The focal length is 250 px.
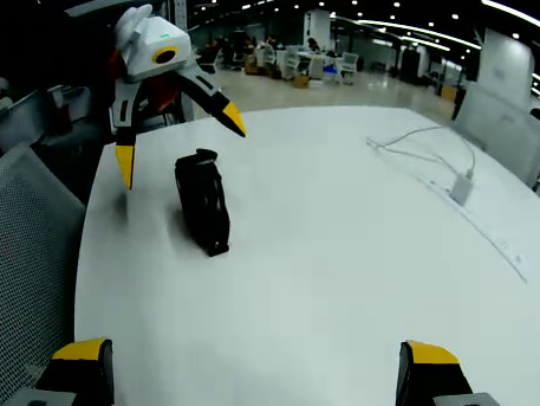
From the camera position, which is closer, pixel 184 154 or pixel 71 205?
pixel 71 205

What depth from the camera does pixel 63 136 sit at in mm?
839

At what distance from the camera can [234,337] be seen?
0.188 m

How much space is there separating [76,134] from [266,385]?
3.941 ft

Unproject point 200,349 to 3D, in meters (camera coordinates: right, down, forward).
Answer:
(-0.057, 0.121, 0.176)

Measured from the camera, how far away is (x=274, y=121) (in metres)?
0.587

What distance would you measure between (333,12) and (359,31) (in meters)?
0.702

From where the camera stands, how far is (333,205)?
1.101ft

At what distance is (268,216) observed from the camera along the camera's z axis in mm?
313

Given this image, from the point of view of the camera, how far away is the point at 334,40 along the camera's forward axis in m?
4.634

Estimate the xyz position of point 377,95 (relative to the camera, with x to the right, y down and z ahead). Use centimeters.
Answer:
(189.9, -190.9, 382.9)

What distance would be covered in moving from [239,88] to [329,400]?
393.0cm

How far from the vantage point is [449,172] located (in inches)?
18.18

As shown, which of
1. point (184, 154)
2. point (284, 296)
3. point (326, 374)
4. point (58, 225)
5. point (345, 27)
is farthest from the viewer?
point (345, 27)

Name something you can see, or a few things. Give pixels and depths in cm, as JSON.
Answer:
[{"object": "tape measure", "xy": [202, 200], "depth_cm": 25.2}]

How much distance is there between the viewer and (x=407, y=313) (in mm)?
207

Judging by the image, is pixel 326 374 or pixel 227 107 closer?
pixel 326 374

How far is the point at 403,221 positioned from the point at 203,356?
0.984 feet
